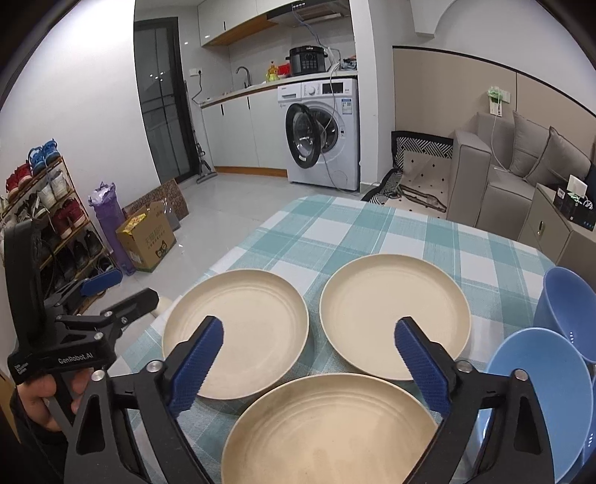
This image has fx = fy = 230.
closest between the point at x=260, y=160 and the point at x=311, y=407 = the point at x=311, y=407
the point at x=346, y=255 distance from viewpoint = 0.38m
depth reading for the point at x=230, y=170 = 2.34m
